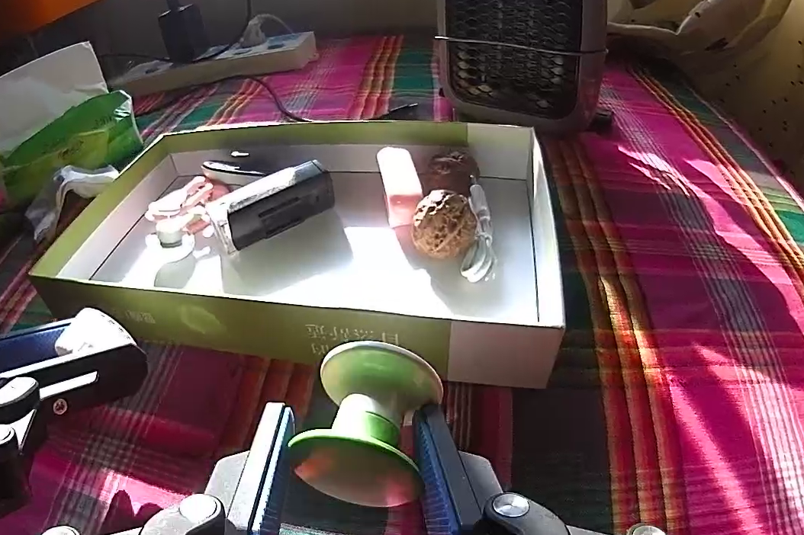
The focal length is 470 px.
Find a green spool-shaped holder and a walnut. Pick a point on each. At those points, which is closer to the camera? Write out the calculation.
Green spool-shaped holder: pixel (352, 460), depth: about 10.1 cm
Walnut: pixel (442, 230), depth: about 20.3 cm
Compare the depths: 10.1 < 20.3
Answer: green spool-shaped holder
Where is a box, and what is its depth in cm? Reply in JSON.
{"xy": [332, 281], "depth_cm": 21.8}
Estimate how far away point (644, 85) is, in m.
0.369
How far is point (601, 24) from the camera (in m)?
0.224
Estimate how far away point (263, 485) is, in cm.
8.8
